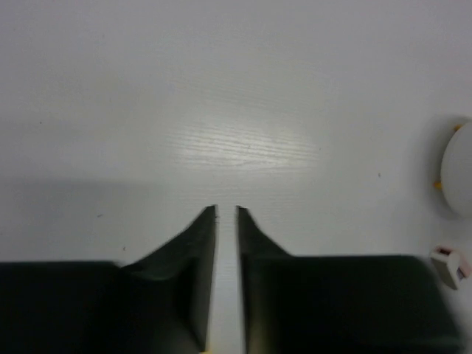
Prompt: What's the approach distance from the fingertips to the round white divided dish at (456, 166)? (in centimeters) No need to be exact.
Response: 16 centimeters

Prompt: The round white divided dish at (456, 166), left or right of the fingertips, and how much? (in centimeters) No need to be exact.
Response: 28 centimeters right

